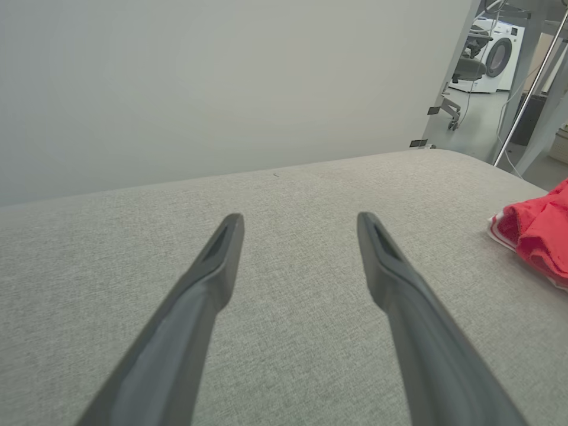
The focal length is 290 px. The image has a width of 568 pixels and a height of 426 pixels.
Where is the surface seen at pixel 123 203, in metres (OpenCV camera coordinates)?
(-0.165, -0.010, 0.299)

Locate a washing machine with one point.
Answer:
[497, 57]

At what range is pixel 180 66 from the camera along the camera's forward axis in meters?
0.461

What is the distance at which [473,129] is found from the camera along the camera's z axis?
2.046 m

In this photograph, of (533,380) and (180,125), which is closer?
(533,380)

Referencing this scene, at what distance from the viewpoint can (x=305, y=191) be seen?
34.5 centimetres

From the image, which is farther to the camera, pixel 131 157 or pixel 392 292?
pixel 131 157

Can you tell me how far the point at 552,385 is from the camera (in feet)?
0.588

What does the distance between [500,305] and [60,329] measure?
0.315m

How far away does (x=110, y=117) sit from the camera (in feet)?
1.531

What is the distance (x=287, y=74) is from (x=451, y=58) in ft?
1.399

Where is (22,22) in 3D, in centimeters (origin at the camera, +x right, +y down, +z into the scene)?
(-34.2, -24.8, 35.4)

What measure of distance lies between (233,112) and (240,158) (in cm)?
9.7

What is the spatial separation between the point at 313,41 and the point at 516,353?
0.537 metres

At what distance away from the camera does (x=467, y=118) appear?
2.291m

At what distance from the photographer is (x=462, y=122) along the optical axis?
218.1 cm

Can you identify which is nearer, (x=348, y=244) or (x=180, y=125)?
(x=348, y=244)

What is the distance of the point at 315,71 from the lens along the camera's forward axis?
0.552m
